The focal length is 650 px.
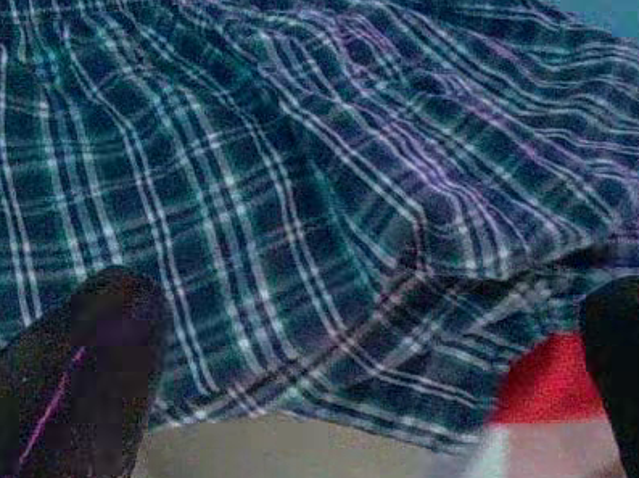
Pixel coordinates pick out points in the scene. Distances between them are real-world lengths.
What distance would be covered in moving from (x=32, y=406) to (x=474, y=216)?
0.484 ft

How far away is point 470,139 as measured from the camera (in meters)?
0.23

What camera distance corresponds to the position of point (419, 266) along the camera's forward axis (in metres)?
0.19

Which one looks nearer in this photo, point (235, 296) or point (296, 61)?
point (235, 296)

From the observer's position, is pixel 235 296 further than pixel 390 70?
No

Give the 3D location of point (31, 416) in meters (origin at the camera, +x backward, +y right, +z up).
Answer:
(-0.064, -0.028, -0.017)

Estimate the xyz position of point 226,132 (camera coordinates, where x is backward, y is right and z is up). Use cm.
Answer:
(-21.5, -3.0, 3.4)

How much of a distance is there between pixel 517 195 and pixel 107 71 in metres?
0.15

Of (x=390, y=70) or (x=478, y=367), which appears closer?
(x=478, y=367)

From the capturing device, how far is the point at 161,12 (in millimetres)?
264

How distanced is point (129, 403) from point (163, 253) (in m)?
0.12

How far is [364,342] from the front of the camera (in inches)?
7.62

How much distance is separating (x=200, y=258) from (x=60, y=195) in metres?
0.05

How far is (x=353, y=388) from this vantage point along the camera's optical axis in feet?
0.64

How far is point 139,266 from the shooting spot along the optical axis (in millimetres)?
196

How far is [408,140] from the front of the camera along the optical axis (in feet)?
0.69

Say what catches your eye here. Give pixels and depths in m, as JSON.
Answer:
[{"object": "shirt", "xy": [295, 155], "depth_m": 0.210}]

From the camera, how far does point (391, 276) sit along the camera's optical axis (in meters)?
0.19
